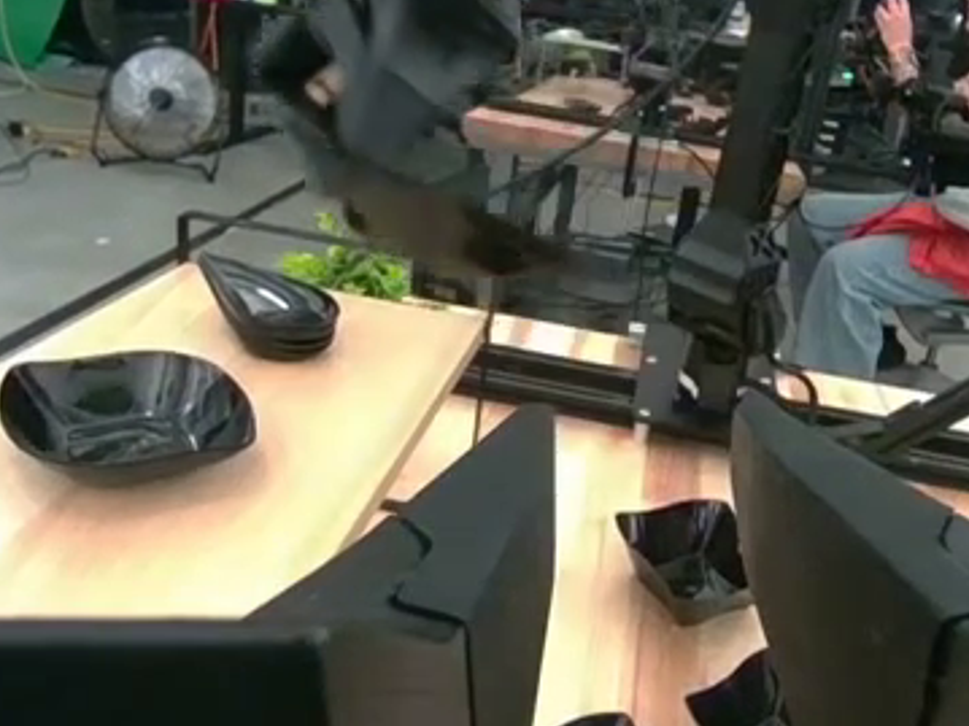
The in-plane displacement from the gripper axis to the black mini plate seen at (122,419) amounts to 18.7cm to the left and 10.7cm down.
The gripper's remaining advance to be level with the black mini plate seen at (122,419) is 21.0cm.
